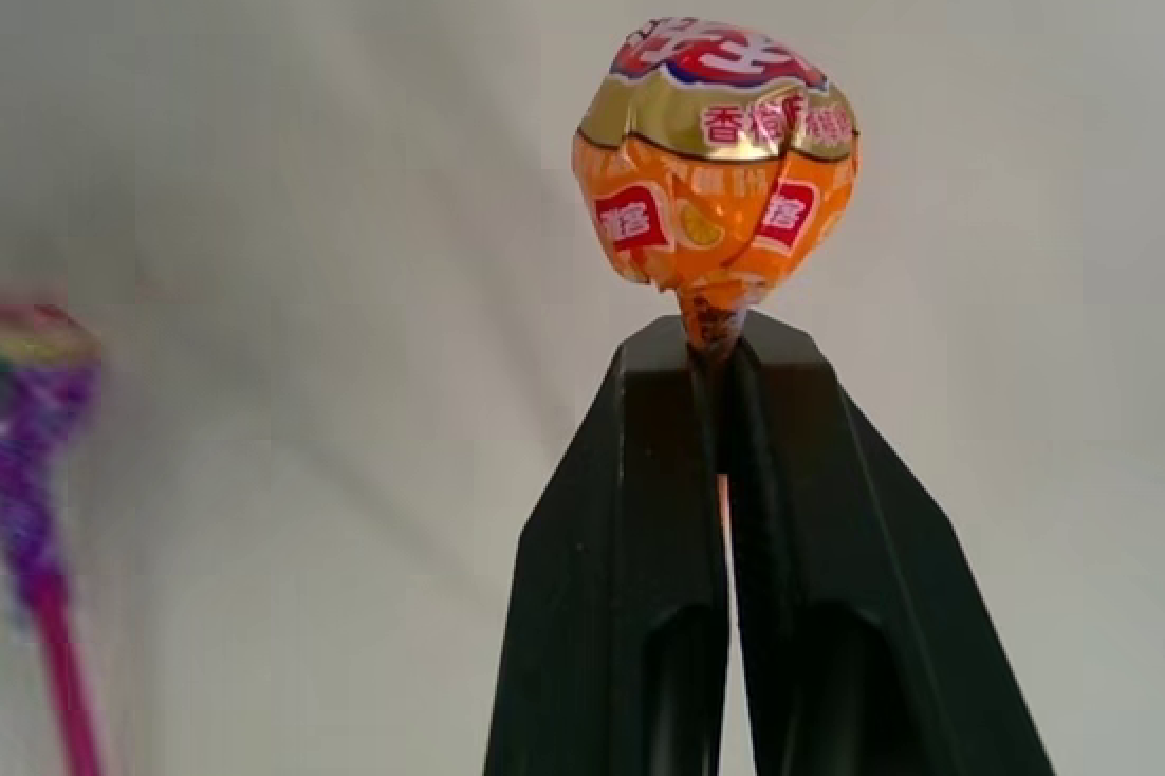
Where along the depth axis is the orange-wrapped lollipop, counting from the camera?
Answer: 3.1 inches
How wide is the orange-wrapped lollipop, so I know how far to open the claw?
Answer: 1.1 inches
